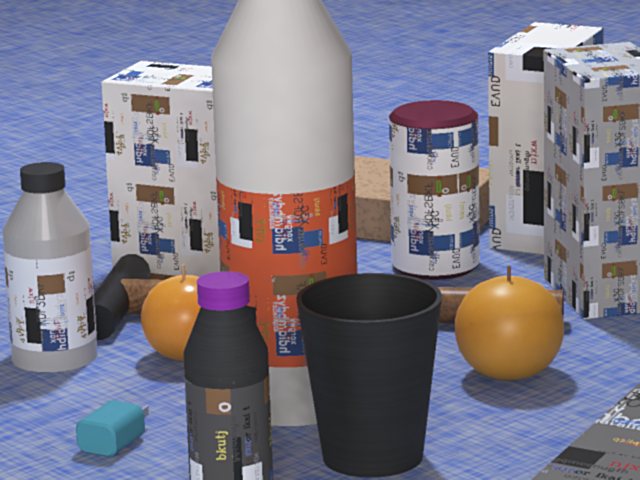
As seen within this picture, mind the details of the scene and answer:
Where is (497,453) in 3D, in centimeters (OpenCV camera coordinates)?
(10.9, 13.2, 153.6)

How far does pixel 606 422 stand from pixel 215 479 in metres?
0.26

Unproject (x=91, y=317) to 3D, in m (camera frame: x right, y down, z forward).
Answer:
(-0.156, 0.053, 1.698)

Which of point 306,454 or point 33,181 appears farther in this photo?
point 33,181

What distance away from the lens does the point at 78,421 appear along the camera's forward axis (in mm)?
1605

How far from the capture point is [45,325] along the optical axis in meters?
1.68

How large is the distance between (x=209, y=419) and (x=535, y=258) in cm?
51.5

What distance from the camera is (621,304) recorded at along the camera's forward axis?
1.76 metres

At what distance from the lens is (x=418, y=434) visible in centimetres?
151.1

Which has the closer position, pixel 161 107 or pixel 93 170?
pixel 161 107

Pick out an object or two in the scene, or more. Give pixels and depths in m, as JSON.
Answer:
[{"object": "bottle", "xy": [227, 385], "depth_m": 1.422}, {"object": "can", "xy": [434, 189], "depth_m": 1.819}]

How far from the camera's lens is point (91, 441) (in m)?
1.55

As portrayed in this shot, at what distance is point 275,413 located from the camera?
1586mm

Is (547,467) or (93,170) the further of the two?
(93,170)

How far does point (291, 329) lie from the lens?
1.57 m

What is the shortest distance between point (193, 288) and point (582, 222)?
277 millimetres

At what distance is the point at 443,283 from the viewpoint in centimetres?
183.7

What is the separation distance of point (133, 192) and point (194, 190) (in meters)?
0.05
